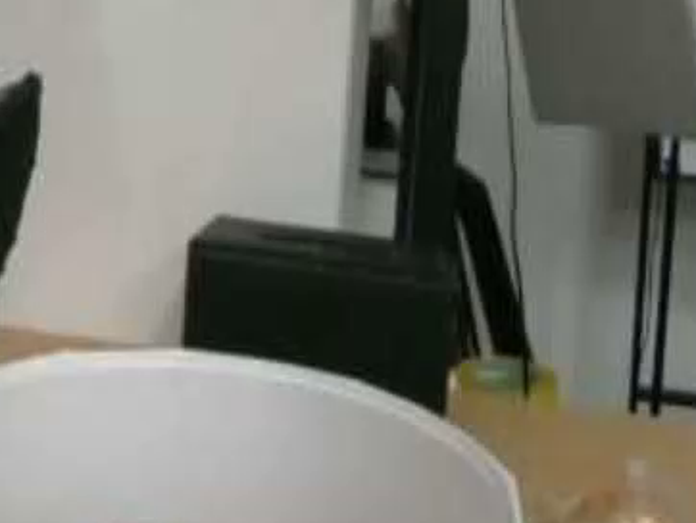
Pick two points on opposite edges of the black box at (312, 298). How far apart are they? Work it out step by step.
Real size ≈ 20.2 cm
Edge pixels: (188, 266), (458, 337)
Size in pixels = √((458 - 188)² + (337 - 266)²) = 279 px
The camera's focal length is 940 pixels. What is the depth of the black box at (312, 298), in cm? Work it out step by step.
Depth = focal length · real size / size in pixels = 940 · 20.2 / 279 = 68.1 cm
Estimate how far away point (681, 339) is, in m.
2.934
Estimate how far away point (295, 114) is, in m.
0.819
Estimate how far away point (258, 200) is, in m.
0.824
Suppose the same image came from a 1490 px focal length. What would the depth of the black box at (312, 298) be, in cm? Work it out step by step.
Depth = focal length · real size / size in pixels = 1490 · 20.2 / 279 = 107.9 cm
